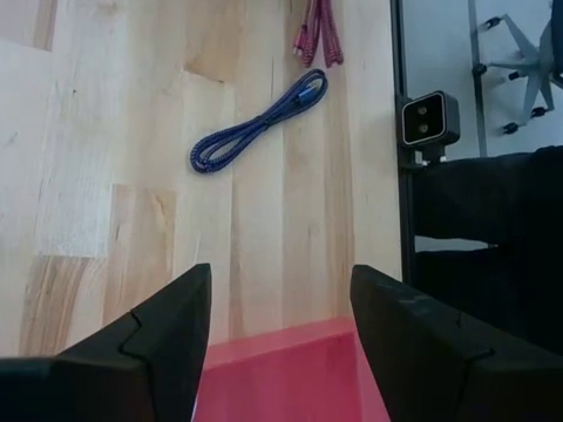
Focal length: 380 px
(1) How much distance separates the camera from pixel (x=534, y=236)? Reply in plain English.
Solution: Its depth is about 67.0 cm.
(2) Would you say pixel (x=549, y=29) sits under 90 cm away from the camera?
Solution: no
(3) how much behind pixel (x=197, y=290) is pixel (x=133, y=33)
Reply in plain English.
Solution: 17.6 cm.
